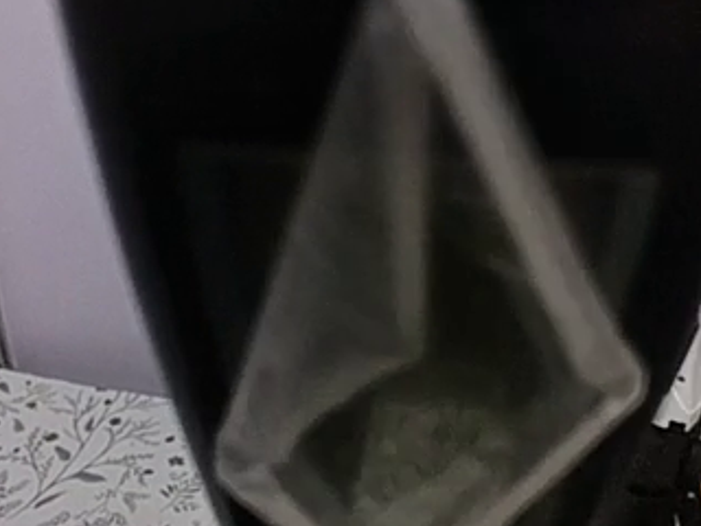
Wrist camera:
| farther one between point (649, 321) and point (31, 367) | Point (31, 367). |
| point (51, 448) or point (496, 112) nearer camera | Point (496, 112). |
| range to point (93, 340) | 901mm. |
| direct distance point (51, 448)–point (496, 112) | 800mm. |
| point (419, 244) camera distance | 47mm. |
